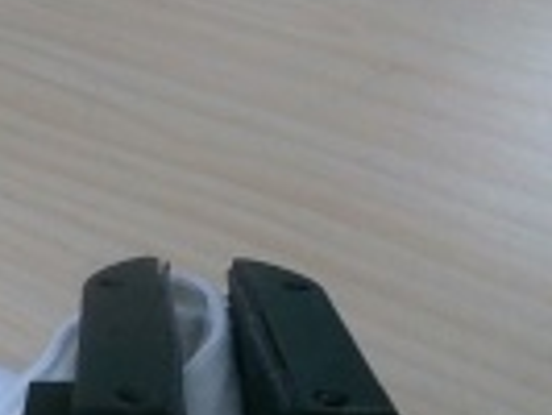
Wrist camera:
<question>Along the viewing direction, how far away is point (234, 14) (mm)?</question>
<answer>about 336 mm</answer>
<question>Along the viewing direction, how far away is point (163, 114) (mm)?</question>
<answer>about 297 mm</answer>
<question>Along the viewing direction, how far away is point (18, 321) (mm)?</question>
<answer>about 235 mm</answer>
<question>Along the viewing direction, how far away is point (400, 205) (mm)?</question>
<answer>about 265 mm</answer>
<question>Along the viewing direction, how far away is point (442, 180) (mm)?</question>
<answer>about 271 mm</answer>
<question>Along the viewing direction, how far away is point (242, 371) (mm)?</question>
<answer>about 92 mm</answer>
